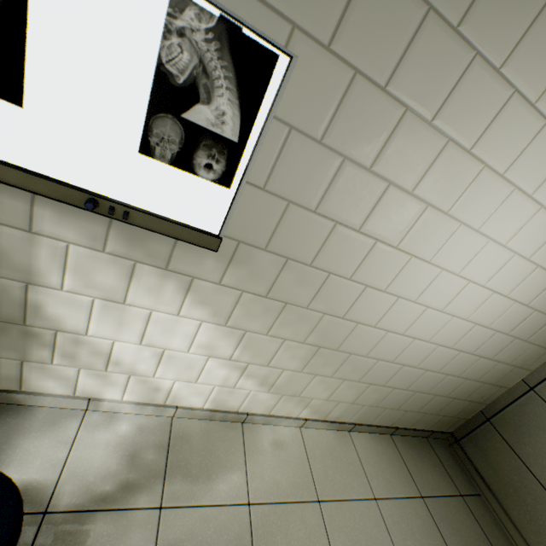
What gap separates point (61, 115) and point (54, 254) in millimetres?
565

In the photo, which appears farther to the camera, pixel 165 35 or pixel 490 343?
pixel 490 343

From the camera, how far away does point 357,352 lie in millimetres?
1816

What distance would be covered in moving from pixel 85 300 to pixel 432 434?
127 inches

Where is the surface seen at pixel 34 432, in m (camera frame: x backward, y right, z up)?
(-1.43, -1.25, -0.84)

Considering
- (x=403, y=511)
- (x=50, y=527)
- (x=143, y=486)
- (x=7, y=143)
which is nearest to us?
(x=7, y=143)

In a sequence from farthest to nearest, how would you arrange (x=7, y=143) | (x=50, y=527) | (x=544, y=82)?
(x=50, y=527) > (x=544, y=82) > (x=7, y=143)

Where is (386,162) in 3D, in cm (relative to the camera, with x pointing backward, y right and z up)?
(-114, 47, 46)

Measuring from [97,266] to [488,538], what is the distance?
3.36m

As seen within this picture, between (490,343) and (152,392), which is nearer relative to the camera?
(152,392)

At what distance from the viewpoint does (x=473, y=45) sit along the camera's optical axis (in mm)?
961

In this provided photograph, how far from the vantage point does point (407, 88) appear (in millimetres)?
998

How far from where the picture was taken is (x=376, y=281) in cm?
149

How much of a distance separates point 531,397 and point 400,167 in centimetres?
257

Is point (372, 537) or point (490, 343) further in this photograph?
point (490, 343)

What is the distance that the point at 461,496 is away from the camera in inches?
92.4

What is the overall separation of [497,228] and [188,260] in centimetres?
159

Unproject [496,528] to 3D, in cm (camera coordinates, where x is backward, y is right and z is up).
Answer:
(-224, 183, -210)

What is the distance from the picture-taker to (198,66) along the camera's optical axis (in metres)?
0.78

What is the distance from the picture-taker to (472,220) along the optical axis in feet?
4.53

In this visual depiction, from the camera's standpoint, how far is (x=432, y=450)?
265 cm

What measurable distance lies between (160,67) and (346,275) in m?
1.14

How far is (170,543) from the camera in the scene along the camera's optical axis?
4.36 feet
